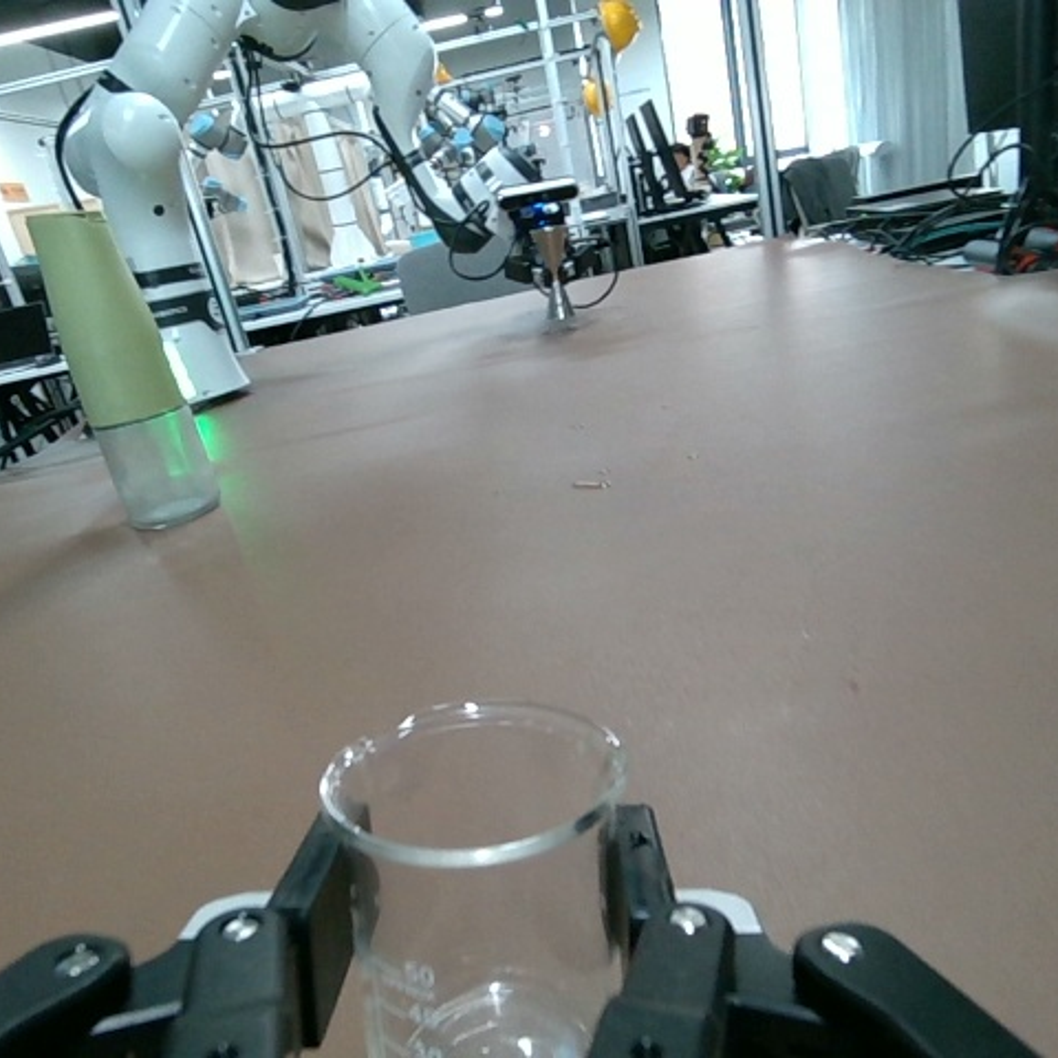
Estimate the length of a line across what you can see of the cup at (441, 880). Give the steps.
Physical span ≈ 4.0 cm
Edges: (353, 880), (602, 880)
Apparent span = 602 − 353 = 249 px
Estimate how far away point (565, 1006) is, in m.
0.14
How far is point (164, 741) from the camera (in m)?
0.36
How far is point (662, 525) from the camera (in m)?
0.46
